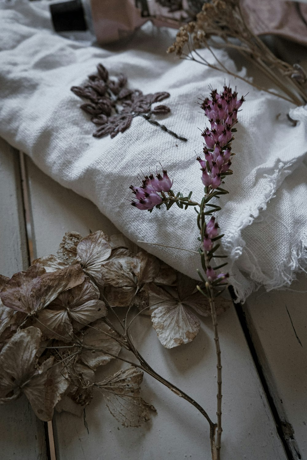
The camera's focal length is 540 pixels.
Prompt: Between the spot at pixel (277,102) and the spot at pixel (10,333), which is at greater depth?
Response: The spot at pixel (277,102)

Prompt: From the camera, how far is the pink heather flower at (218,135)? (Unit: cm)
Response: 25.2 cm

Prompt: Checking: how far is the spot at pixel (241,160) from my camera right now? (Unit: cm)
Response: 27.6 cm

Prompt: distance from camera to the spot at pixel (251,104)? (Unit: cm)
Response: 30.7 cm

